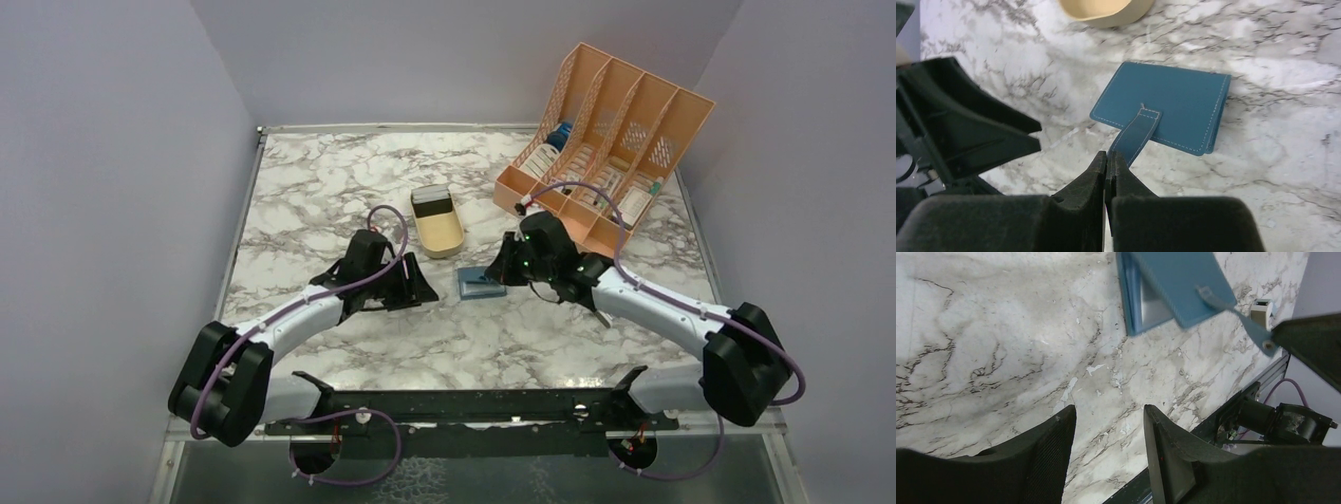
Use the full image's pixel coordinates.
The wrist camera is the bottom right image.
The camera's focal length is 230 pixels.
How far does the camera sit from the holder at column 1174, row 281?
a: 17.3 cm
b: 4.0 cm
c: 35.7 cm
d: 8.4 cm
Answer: a
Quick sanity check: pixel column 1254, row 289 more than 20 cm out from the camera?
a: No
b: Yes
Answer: b
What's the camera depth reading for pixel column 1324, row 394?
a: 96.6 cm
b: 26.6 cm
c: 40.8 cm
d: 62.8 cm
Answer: d
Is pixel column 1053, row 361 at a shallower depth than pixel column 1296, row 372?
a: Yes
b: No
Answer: a
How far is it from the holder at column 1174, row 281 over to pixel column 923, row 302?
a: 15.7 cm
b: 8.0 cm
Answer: a
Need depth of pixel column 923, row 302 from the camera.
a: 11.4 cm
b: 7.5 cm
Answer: a
